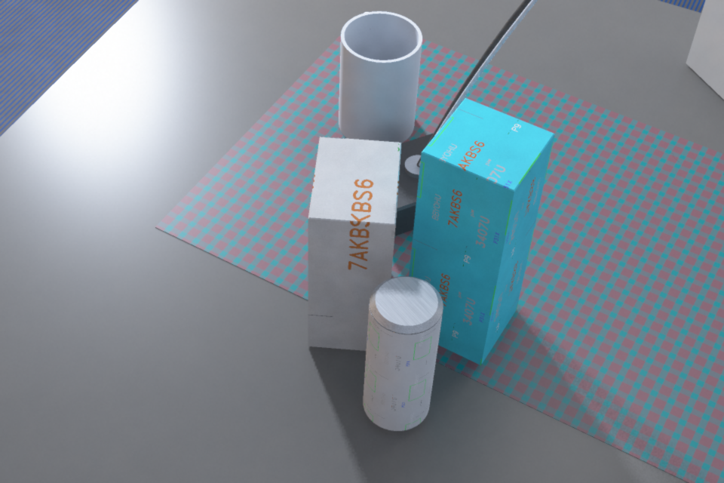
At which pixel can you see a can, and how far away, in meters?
[401, 352], 0.823 meters

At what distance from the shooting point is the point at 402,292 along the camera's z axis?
0.827m

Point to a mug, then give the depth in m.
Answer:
[378,84], 1.058 m

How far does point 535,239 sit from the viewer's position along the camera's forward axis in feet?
3.434

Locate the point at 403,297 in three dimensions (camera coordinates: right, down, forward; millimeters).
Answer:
(30, 40, 824)

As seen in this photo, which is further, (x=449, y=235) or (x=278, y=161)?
(x=278, y=161)

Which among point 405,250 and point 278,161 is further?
point 278,161

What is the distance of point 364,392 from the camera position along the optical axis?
2.948 feet

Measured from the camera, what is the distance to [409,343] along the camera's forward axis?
2.677ft

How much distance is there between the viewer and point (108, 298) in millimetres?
985

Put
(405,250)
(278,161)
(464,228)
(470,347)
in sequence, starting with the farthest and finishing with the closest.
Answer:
(278,161) → (405,250) → (470,347) → (464,228)

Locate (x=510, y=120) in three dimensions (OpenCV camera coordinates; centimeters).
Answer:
(10.9, -8.9, 84.5)

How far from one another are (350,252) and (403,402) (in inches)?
4.75

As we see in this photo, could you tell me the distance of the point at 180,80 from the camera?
1177 millimetres

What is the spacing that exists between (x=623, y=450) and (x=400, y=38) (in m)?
0.444

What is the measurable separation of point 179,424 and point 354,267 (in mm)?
187

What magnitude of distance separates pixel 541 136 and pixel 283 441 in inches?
12.09

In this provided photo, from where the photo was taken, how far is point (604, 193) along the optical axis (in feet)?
3.574

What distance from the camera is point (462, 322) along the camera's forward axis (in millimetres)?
925
